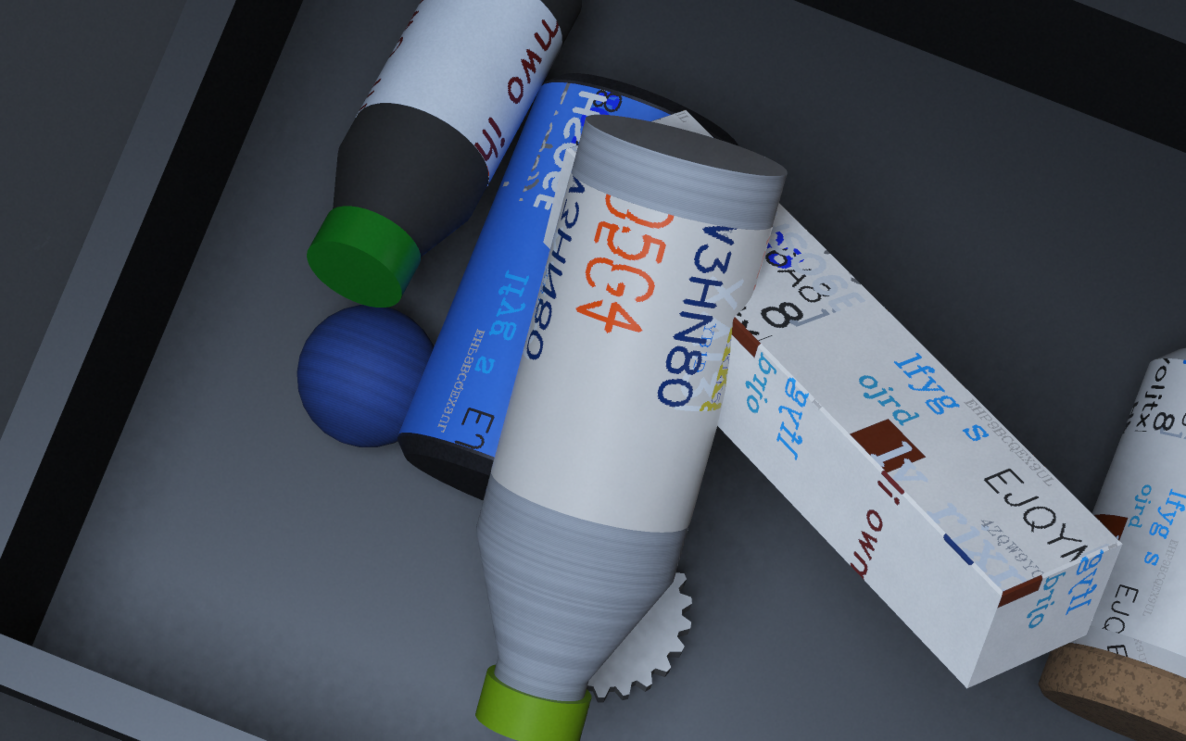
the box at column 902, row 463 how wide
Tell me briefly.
Just about 5.5 centimeters.

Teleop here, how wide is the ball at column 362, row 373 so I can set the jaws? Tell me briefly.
3.6 centimeters

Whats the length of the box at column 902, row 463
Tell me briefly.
close to 12.4 centimeters

